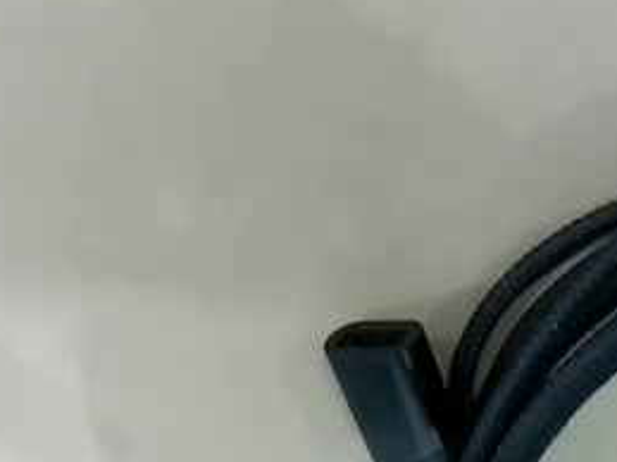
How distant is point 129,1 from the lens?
0.437 ft

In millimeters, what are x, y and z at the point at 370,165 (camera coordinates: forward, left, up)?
(140, -10, 11)

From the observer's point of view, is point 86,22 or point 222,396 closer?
point 86,22

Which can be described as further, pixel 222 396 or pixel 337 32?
pixel 222 396

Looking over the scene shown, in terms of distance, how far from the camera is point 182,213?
144 millimetres

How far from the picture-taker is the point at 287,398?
155 mm

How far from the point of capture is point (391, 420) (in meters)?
0.141

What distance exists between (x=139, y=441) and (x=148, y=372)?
0.60 inches

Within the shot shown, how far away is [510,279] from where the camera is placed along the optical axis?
142 mm

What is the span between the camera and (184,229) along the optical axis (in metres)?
0.145

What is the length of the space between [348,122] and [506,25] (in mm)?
29

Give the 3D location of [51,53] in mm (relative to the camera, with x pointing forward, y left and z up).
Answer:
(136, 42, 30)

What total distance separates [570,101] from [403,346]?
48 millimetres

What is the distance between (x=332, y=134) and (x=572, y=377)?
5.4 cm

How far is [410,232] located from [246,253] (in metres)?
0.028

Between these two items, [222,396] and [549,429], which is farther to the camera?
[222,396]

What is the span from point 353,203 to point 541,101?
3.5 centimetres

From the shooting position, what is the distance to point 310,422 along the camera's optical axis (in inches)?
6.15

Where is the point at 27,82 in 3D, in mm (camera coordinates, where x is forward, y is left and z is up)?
(138, 47, 25)

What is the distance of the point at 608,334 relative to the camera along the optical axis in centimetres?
12.6

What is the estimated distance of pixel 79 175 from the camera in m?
0.143
